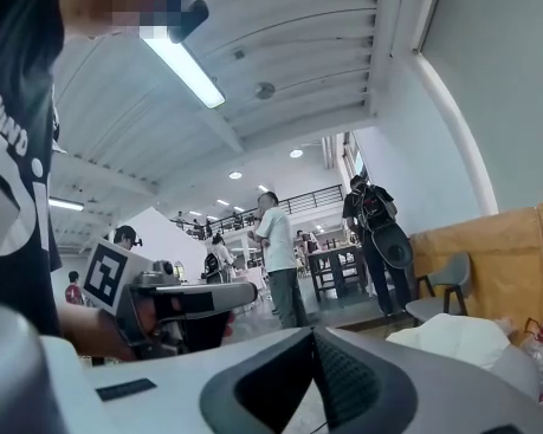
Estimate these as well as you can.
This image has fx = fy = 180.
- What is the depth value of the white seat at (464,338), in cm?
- 38.8cm.
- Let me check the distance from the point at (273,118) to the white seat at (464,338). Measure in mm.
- 2846mm.
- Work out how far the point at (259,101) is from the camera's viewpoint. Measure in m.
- 2.020m.
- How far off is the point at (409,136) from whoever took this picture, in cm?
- 140.7cm.
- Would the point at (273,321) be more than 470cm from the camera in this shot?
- Nope.
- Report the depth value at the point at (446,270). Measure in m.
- 0.947m.
